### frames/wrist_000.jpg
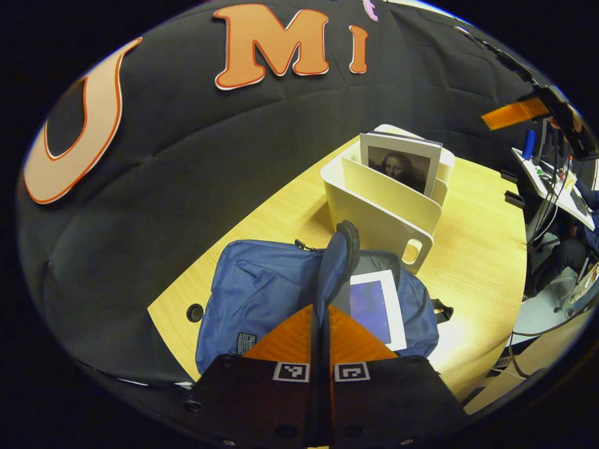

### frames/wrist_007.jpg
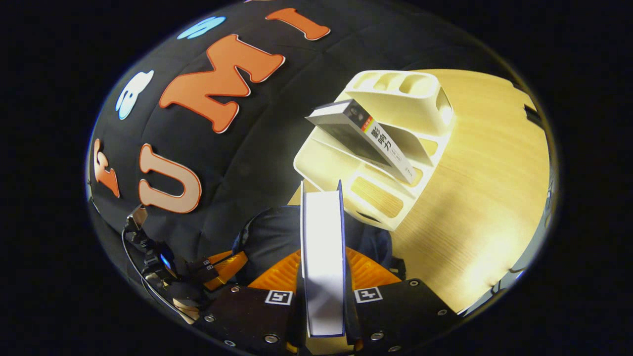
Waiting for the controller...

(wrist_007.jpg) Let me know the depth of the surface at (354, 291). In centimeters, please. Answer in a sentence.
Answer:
Along the camera's viewing axis, the surface at (354, 291) is 6.4cm out.
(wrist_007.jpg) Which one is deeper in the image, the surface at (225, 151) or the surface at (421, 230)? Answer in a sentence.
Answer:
For the surface at (421, 230) versus the surface at (225, 151), the deeper object is the surface at (225, 151).
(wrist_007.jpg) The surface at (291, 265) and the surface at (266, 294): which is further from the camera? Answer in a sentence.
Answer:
Ranking the surface at (291, 265) and the surface at (266, 294) by depth, the farther comes out as the surface at (291, 265).
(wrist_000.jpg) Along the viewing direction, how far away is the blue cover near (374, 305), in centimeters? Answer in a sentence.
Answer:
Seen from the camera, the blue cover near (374, 305) lies at a depth of 28.9cm.
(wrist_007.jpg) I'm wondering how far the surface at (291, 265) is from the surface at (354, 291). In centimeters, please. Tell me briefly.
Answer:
The surface at (354, 291) and the surface at (291, 265) are 5.9cm apart.
